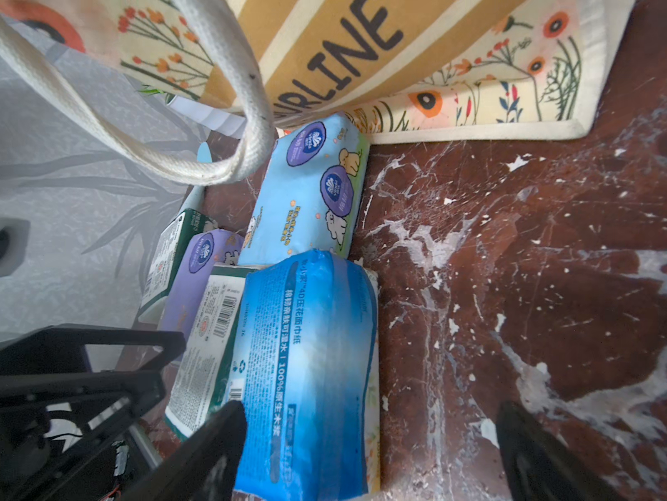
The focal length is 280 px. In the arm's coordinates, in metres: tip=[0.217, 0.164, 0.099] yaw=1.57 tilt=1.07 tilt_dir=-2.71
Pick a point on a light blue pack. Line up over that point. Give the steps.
Light blue pack: at (304, 364)
Spot straight below the gripper: (468, 409)
Error right in the picture ≈ -0.065 m
Error up in the picture ≈ 0.021 m
Picture right, in the arm's axes = (cos(yaw), sin(yaw)) = (cos(1.57), sin(1.57)) = (0.001, 1.000)
Picture up, in the arm's axes = (-sin(yaw), cos(yaw)) = (-1.000, 0.001)
Move = error right × picture right + error up × picture up = -0.065 × (0.001, 1.000) + 0.021 × (-1.000, 0.001) = (-0.021, -0.065) m
Target = tip + move = (0.217, 0.164) + (-0.021, -0.065) = (0.196, 0.099) m
Length of the move = √((-0.021)² + (-0.065)²) = 0.068 m
Lined up before the move (within 0.02 m)? 0.068 ≥ 0.02, so no
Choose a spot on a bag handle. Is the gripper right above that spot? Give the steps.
Bag handle: at (215, 25)
Spot straight below the gripper: (468, 409)
Error right in the picture ≈ -0.014 m
Error up in the picture ≈ 0.116 m
Picture right, in the arm's axes = (cos(yaw), sin(yaw)) = (cos(1.57), sin(1.57)) = (0.001, 1.000)
Picture up, in the arm's axes = (-sin(yaw), cos(yaw)) = (-1.000, 0.001)
Move = error right × picture right + error up × picture up = -0.014 × (0.001, 1.000) + 0.116 × (-1.000, 0.001) = (-0.116, -0.014) m
Target = tip + move = (0.217, 0.164) + (-0.116, -0.014) = (0.101, 0.150) m
Length of the move = √((-0.116)² + (-0.014)²) = 0.117 m
Lined up (within 0.02 m)? 0.117 ≥ 0.02, so no
